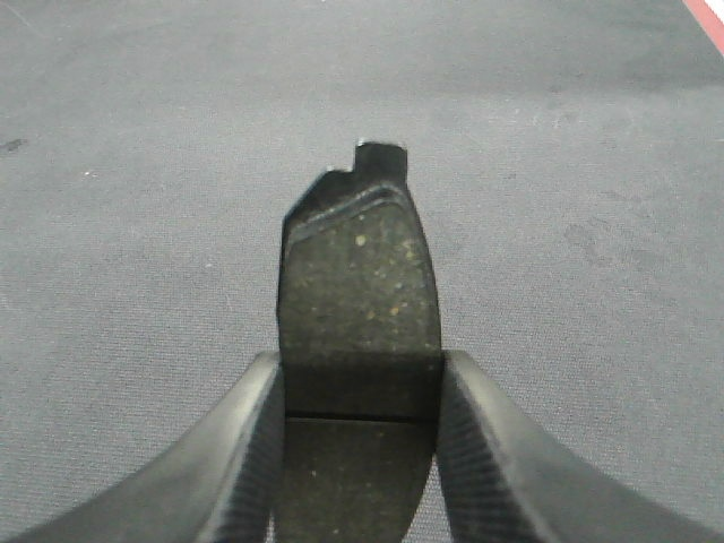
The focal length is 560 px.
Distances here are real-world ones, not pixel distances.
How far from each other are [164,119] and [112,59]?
172 mm

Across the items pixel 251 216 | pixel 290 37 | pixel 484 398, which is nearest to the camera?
pixel 484 398

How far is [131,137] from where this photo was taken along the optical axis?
553mm

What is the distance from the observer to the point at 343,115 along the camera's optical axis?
56.1cm

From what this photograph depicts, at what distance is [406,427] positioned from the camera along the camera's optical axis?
11.9 centimetres

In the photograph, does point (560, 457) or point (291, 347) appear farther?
point (291, 347)

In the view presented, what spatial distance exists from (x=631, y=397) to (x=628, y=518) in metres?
0.300

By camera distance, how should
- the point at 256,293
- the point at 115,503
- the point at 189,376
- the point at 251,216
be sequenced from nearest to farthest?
the point at 115,503 → the point at 189,376 → the point at 256,293 → the point at 251,216

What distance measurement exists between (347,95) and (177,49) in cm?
24.6

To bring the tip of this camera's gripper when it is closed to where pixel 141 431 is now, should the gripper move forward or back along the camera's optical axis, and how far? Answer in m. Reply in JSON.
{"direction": "forward", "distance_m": 0.209}

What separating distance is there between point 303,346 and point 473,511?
0.143 feet

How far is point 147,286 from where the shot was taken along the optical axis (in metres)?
0.410

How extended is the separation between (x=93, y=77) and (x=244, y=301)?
41.2cm

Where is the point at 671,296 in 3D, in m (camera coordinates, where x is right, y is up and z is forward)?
(0.208, -0.029, 0.377)

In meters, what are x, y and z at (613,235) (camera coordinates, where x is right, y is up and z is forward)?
(0.188, 0.013, 0.420)

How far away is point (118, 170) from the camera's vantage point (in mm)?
514

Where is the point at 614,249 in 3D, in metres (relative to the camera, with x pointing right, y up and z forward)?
(0.185, 0.003, 0.410)

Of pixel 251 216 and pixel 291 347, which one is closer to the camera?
pixel 291 347

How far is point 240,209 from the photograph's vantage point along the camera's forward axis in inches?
18.35

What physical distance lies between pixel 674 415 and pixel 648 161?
9.59 inches

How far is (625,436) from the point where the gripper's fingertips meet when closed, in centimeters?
25.2

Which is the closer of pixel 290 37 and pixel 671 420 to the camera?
pixel 671 420

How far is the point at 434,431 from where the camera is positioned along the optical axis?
0.390ft

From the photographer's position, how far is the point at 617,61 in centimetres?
60.4

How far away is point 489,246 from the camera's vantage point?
42.0 cm

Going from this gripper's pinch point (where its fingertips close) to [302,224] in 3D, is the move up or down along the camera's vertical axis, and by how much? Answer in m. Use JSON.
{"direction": "up", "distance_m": 0.036}

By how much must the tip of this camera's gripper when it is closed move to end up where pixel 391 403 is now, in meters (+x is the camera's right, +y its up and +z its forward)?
(0.006, -0.001, -0.003)
